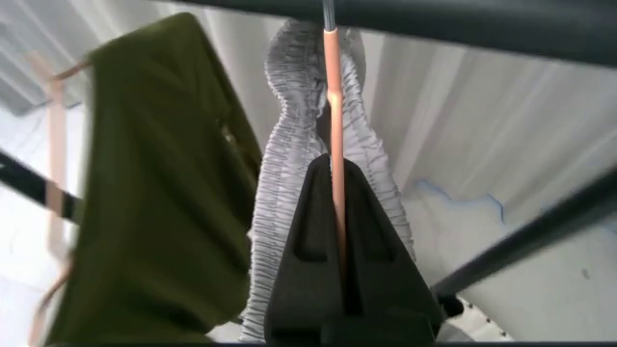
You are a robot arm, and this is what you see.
the camera and pixel (162, 94) less than 0.6m apart? (Y/N) Answer: Y
the camera and pixel (571, 149) less than 2m apart? (Y/N) Answer: Y
the camera and pixel (131, 286) less than 0.1m apart? (Y/N) Answer: N
the camera and pixel (542, 103) less than 2m apart? (Y/N) Answer: Y
the camera and pixel (74, 173) less than 0.6m apart? (Y/N) Answer: N
the camera and pixel (158, 235) less than 0.3m apart? (Y/N) Answer: N
What's the depth to pixel (192, 230)? Reply in plain English. Answer: Measured from the camera, pixel (192, 230) is 0.422m away.
